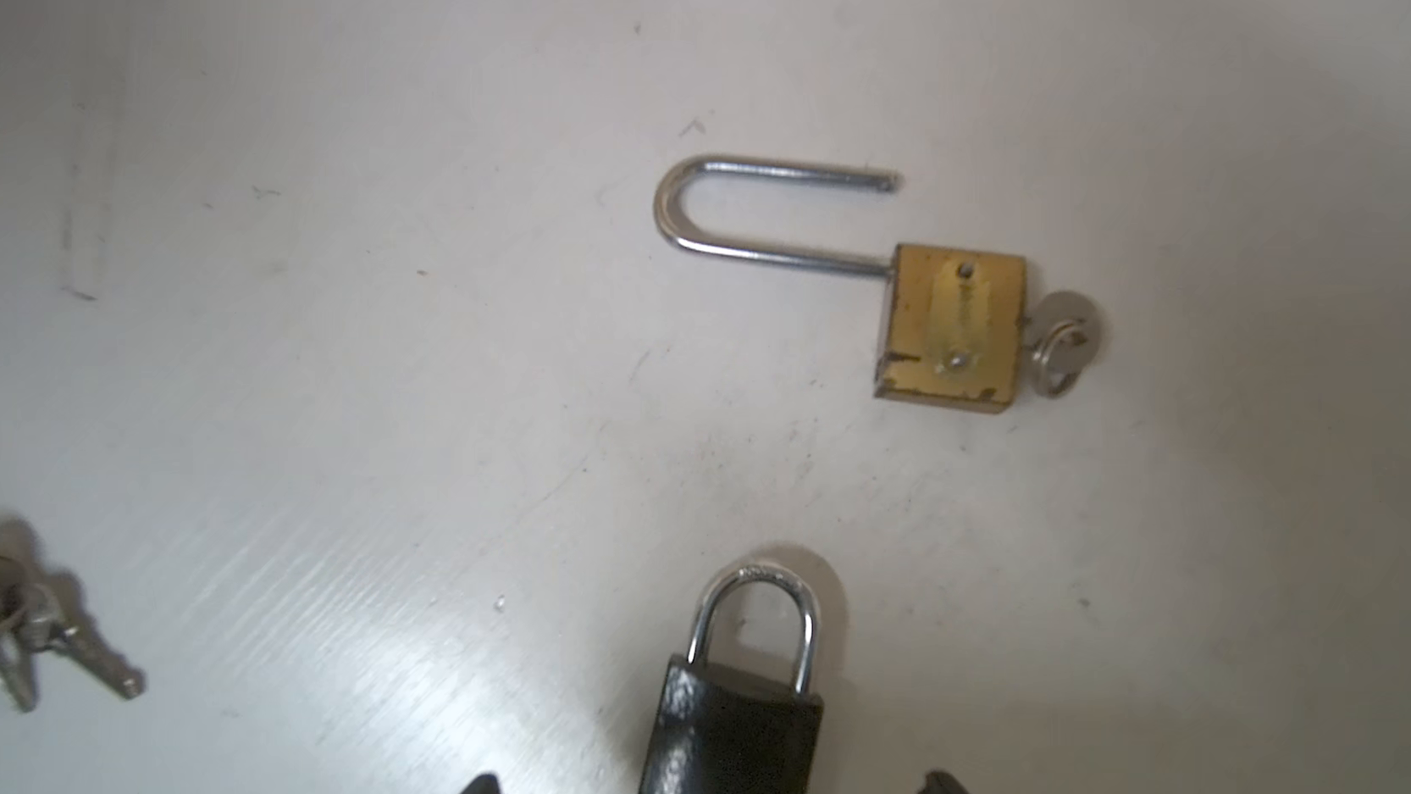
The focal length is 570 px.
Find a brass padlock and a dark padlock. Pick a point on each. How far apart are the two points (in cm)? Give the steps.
Brass padlock: pixel (957, 337), depth ≈ 11.5 cm
Dark padlock: pixel (736, 725), depth ≈ 11.1 cm
Offset in the image plane ≈ 8.5 cm
Depth offset = 11.5 - 11.1 = 0.4 cm
Straight-line distance = sqrt(offset in the image plane^2 + depth offset^2) = sqrt(8.5^2 + 0.4^2) = 8.5 cm
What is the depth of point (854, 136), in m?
0.132
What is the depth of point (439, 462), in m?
0.132
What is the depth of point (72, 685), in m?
0.135
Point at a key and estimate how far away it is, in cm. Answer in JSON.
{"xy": [47, 630], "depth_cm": 13.4}
